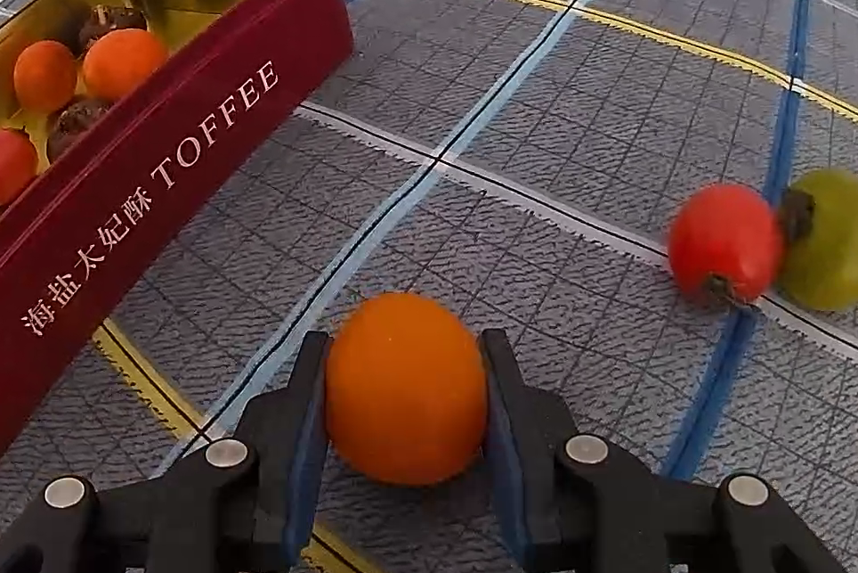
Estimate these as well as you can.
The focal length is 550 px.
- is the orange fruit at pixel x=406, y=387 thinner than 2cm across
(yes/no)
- no
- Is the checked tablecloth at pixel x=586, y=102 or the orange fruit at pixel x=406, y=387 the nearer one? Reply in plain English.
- the orange fruit
